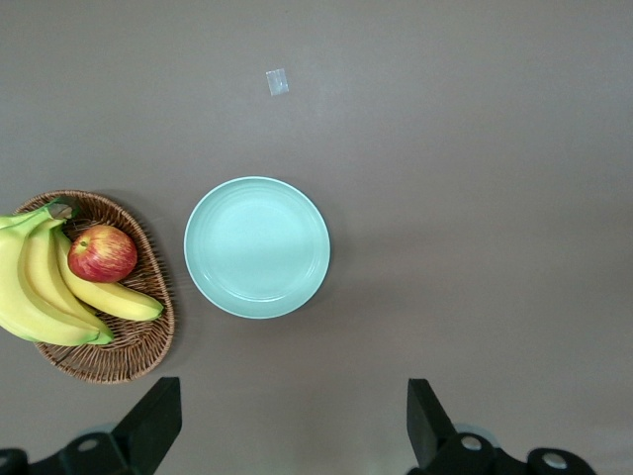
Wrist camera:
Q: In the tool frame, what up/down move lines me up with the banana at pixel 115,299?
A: down by 1.7 inches
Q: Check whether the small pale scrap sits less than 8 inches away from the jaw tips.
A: no
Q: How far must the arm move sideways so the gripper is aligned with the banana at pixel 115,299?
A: left by 10.3 inches
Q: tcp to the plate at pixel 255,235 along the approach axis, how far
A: 14.8 inches
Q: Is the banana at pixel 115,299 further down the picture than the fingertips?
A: no
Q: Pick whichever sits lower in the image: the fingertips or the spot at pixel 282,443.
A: the spot at pixel 282,443
